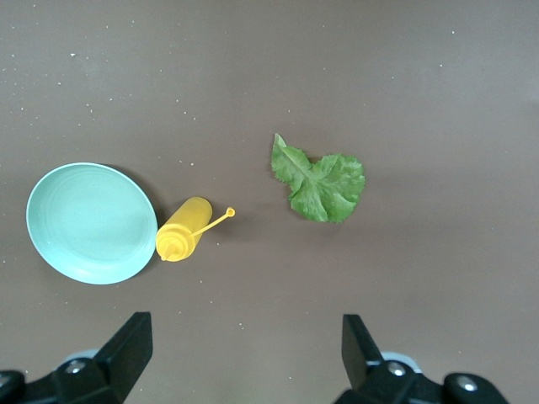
Which way, up or down in its own camera frame, should the end effector shift to point directly at the leaf @ (326, 187)? -> Up.
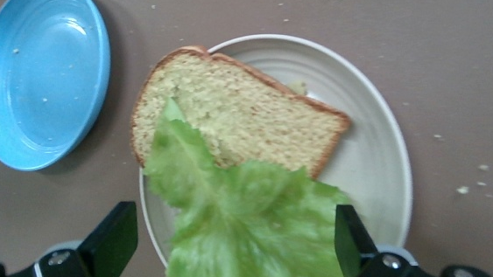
Which way, up or down in its own camera frame, should the end effector shift to point directly at the lettuce @ (256, 220)? -> Down.
